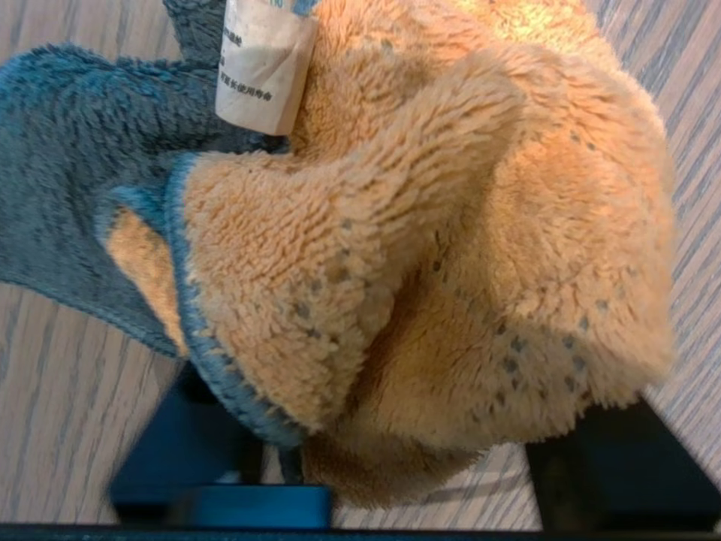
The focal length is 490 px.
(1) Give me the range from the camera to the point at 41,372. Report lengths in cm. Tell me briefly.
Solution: Roughly 12.9 centimetres.
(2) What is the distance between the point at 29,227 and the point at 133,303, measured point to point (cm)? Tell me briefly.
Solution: Around 2.5 centimetres, point to point.
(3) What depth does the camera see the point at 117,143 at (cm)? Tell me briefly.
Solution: Around 8.7 centimetres.
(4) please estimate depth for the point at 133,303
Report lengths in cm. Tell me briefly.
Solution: Roughly 9.7 centimetres from the viewpoint.
